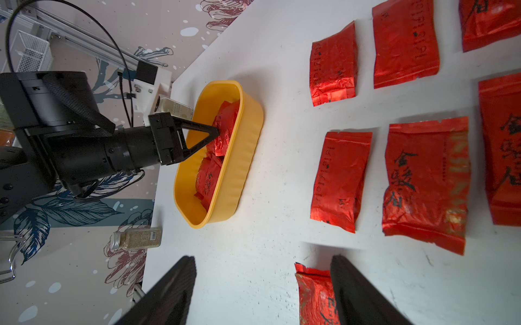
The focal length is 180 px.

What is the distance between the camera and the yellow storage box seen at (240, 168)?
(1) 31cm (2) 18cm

(1) 31cm

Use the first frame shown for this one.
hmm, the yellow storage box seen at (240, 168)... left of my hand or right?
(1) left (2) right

(1) left

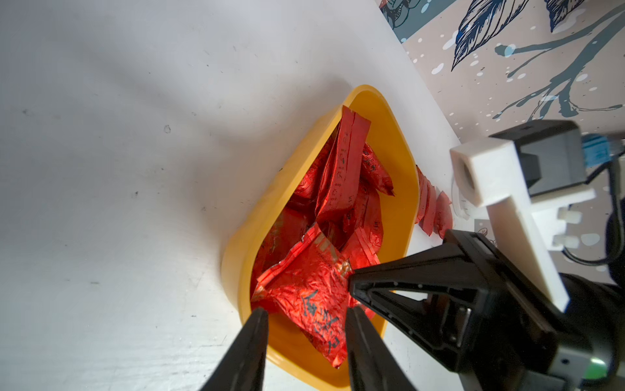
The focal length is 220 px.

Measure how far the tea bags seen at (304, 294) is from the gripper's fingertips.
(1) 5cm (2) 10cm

(1) 5cm

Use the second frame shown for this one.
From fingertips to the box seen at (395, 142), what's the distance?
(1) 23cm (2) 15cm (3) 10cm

(1) 23cm

